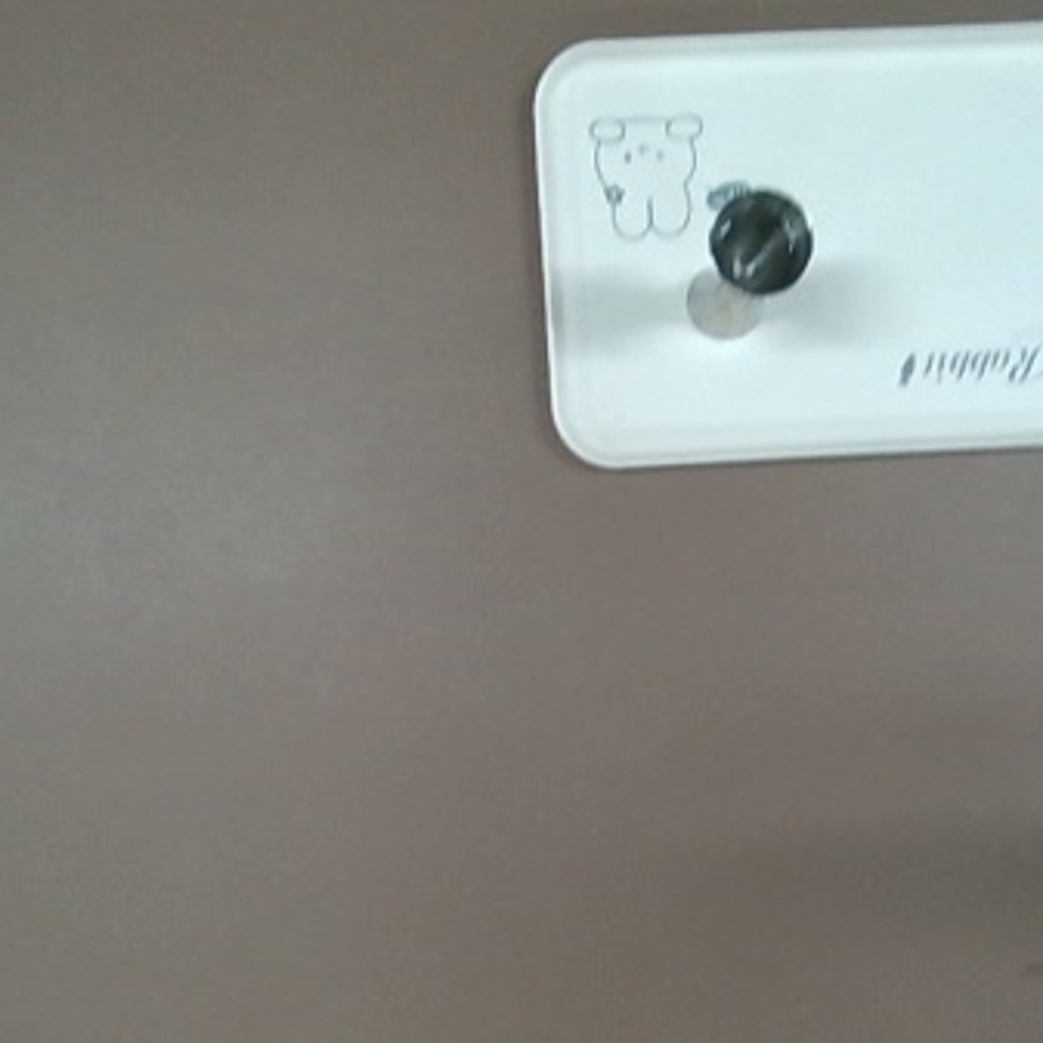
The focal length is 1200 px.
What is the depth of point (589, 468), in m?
0.650
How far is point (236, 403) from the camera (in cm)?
64.0
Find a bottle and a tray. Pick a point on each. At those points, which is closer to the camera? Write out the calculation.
Bottle: pixel (756, 233), depth ≈ 52.8 cm
Tray: pixel (960, 153), depth ≈ 64.2 cm
Depths: 52.8 < 64.2
Answer: bottle
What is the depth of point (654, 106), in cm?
63.3
